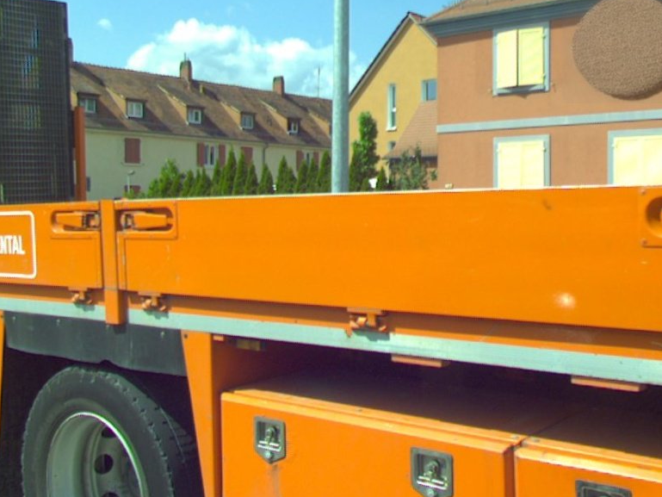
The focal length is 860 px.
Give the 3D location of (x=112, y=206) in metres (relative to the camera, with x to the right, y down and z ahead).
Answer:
(-0.75, -0.14, 2.89)

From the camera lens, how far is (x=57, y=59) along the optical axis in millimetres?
6915

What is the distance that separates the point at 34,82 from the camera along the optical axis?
6.76 metres

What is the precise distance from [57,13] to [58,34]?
0.16 m

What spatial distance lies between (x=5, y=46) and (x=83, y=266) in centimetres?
422

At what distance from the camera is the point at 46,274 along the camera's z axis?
3159 millimetres

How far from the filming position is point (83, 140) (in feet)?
23.1

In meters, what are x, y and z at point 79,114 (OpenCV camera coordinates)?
(-2.12, -1.09, 7.04)

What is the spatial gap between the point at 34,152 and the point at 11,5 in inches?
44.8

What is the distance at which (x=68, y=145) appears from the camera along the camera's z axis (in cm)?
701

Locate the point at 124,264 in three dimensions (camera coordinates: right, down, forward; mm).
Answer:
(-701, 49, 2863)

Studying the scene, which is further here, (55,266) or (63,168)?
(63,168)

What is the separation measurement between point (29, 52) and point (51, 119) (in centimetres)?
54

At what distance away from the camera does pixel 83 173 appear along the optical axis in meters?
7.04

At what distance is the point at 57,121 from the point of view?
6940mm

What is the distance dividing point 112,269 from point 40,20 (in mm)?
4640

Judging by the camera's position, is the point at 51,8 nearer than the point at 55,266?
No

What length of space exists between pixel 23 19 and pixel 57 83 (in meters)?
0.55

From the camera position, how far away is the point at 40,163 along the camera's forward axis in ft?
22.5

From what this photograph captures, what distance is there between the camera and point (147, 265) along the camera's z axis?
2795 mm
